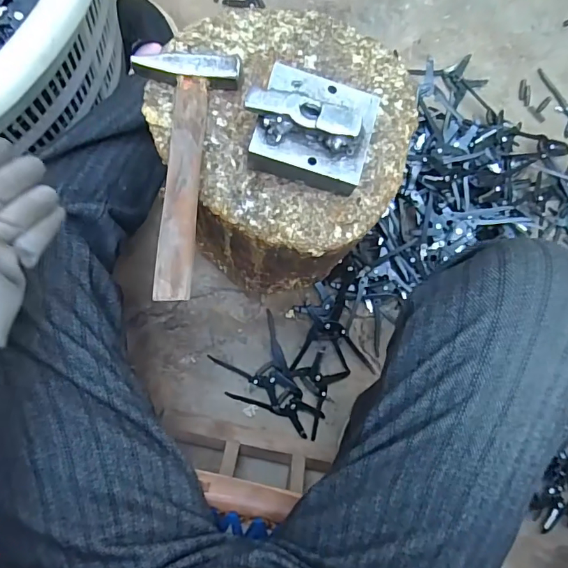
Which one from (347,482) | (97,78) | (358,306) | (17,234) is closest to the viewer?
(17,234)

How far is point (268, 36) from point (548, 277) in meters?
0.315

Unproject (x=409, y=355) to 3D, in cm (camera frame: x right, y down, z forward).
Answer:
(9.8, 5.6, 34.9)

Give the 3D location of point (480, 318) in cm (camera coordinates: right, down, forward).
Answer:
(13.9, 2.5, 31.7)

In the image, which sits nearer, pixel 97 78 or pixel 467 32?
pixel 97 78

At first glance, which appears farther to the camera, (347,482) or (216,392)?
(216,392)

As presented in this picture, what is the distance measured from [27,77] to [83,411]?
0.928 ft

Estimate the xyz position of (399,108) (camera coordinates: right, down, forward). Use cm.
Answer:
(10.6, -16.1, 41.1)

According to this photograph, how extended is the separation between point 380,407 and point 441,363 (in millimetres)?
63

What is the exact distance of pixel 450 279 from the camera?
34.6 centimetres

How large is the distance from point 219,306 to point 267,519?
1.089ft

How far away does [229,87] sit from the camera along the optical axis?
38.4 cm

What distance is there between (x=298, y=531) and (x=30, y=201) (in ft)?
1.065

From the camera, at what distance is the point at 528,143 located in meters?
0.753

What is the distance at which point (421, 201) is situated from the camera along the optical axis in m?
0.676

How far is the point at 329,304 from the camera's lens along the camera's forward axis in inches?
26.79

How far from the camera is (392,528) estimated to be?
337mm

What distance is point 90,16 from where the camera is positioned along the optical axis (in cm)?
47.8

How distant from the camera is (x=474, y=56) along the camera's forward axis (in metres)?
0.772

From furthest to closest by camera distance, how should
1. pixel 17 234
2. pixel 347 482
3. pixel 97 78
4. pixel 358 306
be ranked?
pixel 358 306
pixel 97 78
pixel 347 482
pixel 17 234

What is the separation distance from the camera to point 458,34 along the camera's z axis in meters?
0.780

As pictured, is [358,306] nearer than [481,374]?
No

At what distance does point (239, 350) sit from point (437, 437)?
1.344 ft
